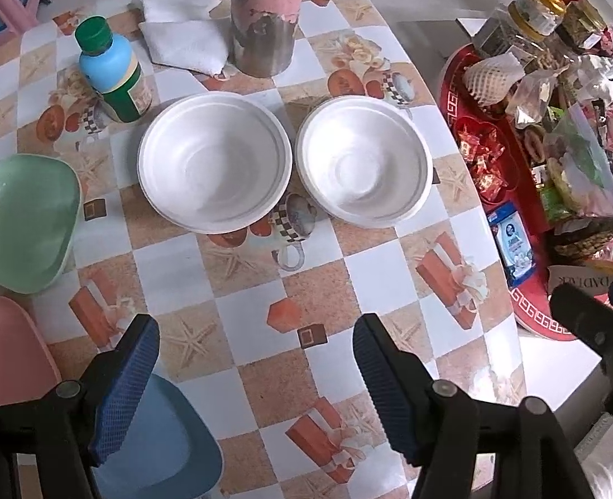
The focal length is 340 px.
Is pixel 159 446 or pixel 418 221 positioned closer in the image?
pixel 159 446

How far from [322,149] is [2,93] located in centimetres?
41.7

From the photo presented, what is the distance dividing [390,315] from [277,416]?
0.141 metres

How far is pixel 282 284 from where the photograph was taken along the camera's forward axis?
1.012ft

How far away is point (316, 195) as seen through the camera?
0.924ft

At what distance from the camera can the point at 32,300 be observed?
25.9cm

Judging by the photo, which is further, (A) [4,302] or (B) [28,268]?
(B) [28,268]

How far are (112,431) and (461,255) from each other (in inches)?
13.65

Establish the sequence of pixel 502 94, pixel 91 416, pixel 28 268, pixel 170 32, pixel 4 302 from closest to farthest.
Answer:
pixel 91 416 → pixel 4 302 → pixel 28 268 → pixel 170 32 → pixel 502 94

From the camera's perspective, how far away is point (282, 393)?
293mm

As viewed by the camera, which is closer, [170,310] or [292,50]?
[170,310]

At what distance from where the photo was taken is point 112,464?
247 millimetres

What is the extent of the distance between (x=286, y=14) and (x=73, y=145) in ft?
0.841

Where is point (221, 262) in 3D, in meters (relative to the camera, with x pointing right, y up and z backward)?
(-0.076, -0.012, -0.302)

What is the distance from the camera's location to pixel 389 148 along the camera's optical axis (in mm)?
331

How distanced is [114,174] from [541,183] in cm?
72.5

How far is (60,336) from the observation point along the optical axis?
260 millimetres

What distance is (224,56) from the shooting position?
1.053ft

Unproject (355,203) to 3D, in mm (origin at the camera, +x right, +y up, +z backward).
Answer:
(48, 44, -330)

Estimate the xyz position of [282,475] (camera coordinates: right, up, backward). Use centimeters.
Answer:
(-1.5, -21.9, -28.0)

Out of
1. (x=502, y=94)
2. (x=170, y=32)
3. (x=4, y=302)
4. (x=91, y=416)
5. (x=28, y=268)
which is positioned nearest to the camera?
(x=91, y=416)

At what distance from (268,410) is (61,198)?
0.955 ft

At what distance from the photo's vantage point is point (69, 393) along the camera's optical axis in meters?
0.061
